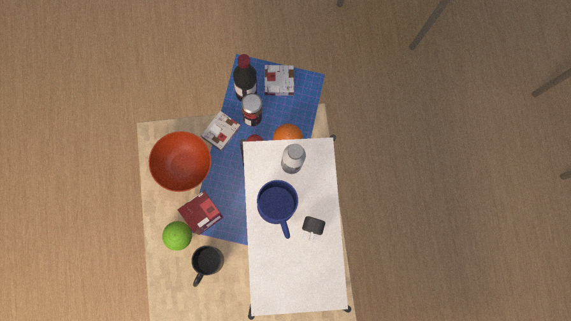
From the camera's point of view, which is nearer: the surface at x=85, y=285 or the bowl near x=180, y=161? Use a full sentence.
Depth-wise, of the surface at x=85, y=285 and the bowl near x=180, y=161, the nearer is the bowl near x=180, y=161.
In this picture, how far from the camera is the surface at x=441, y=164 in meters? Use a full sentence.
From where the picture was taken, the surface at x=441, y=164 is about 2.09 m away.
Between the can near x=252, y=109 and the mug near x=277, y=203, which is nearer the lens? Use a full sentence.
Looking at the mug near x=277, y=203 and the can near x=252, y=109, what sits nearer the lens is the mug.
Depth check: is the charger near x=313, y=227 in front of the surface at x=174, y=184 from the camera's point of view? Yes or no?
Yes
In this image, is the surface at x=238, y=254 over 3 m away from the camera? Yes or no?
No
Distance of the surface at x=303, y=195 from camera < 0.7 m? Yes or no?
No
What's the distance from my viewpoint to the surface at x=448, y=249 in meters? Use a full sentence.
The surface at x=448, y=249 is at a depth of 2.02 m.
Checking: how far is the can near x=252, y=109 from the bowl near x=180, y=161 in meters? Use a full sentence.
The straight-line distance between the can near x=252, y=109 and the bowl near x=180, y=161 is 0.26 m.
